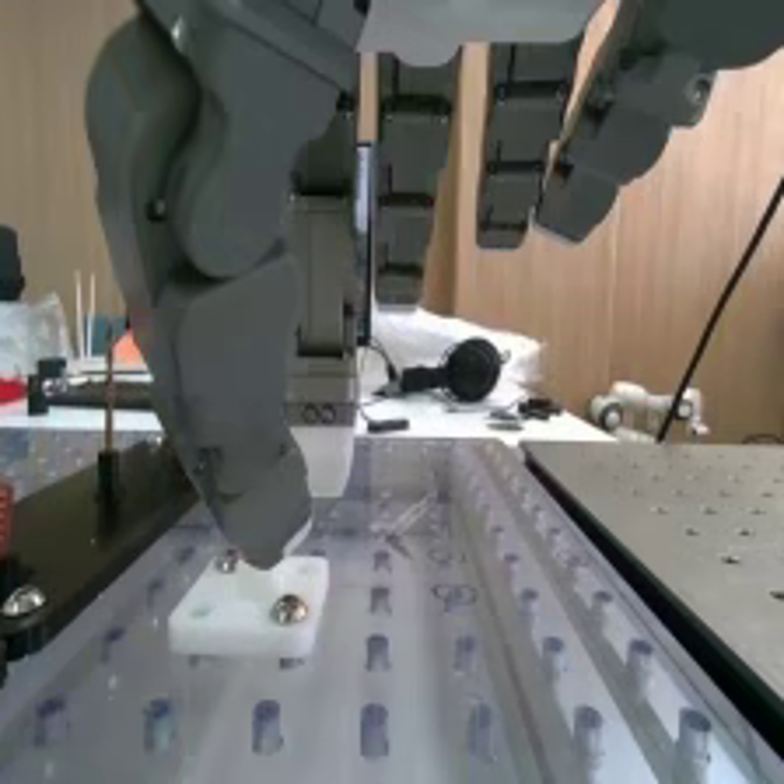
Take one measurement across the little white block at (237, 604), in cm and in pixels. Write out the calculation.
Real span ≈ 4.0 cm
Edge pixels: (180, 602), (320, 608)
Apparent span = √((320 - 180)² + (608 - 602)²) = 140 px
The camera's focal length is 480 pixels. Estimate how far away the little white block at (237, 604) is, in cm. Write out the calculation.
Depth = focal length · real span / apparent span = 480 · 4.0 / 140 = 13.7 cm
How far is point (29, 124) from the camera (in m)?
2.681
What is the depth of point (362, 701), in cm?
11.7
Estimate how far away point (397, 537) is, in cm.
20.3
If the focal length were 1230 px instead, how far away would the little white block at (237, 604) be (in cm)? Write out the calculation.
Depth = focal length · real span / apparent span = 1230 · 4.0 / 140 = 35.1 cm
